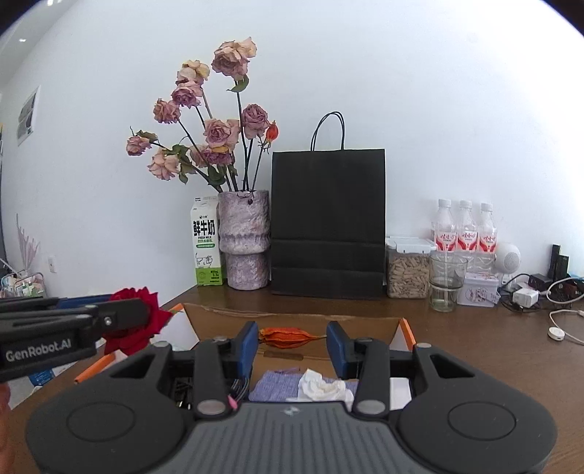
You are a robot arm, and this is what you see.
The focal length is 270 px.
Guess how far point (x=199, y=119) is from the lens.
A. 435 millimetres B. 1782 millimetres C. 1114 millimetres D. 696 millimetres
D.
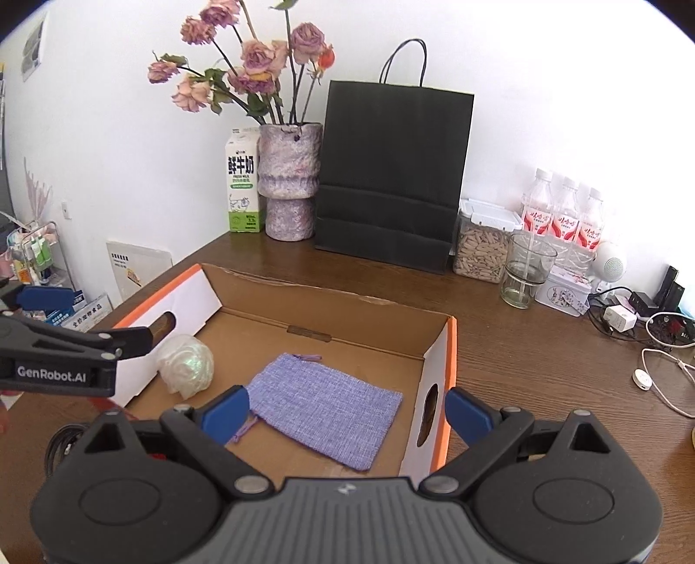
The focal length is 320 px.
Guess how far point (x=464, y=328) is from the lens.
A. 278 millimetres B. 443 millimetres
B.
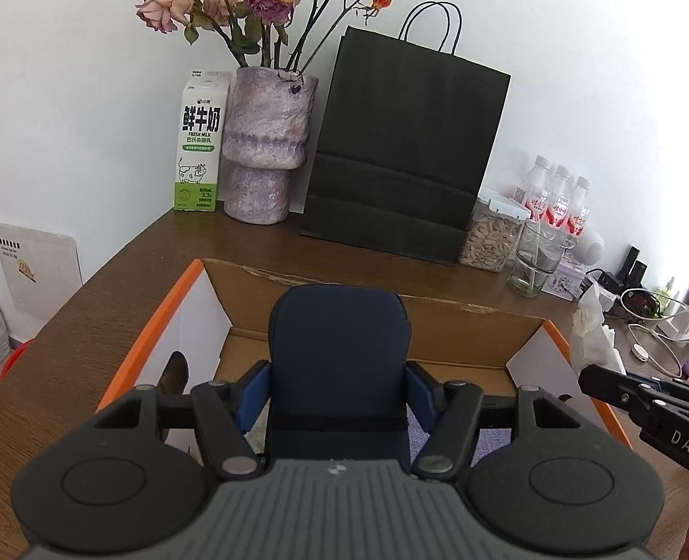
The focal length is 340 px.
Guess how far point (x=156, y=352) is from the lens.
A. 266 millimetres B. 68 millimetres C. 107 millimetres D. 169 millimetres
D.
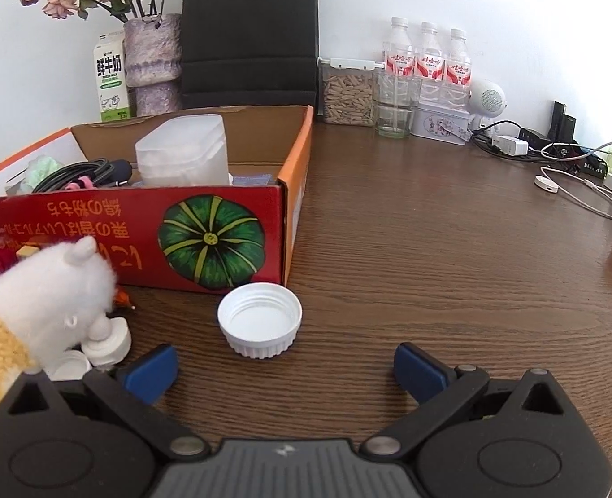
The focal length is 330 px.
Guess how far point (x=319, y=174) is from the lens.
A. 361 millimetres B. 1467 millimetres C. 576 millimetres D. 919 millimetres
A.
